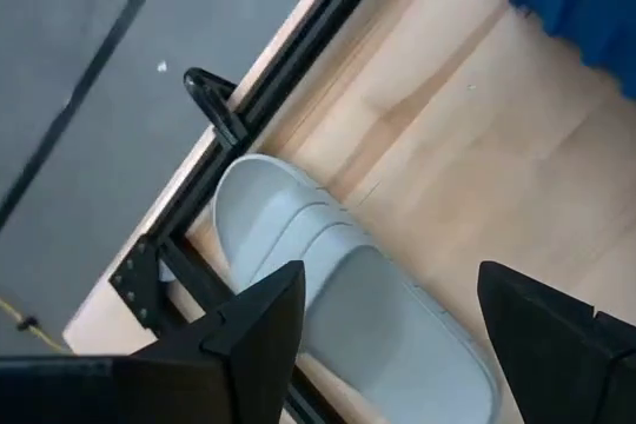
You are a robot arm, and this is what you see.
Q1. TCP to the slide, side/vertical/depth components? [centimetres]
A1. left 2.5 cm, then down 9.8 cm, then forward 14.4 cm

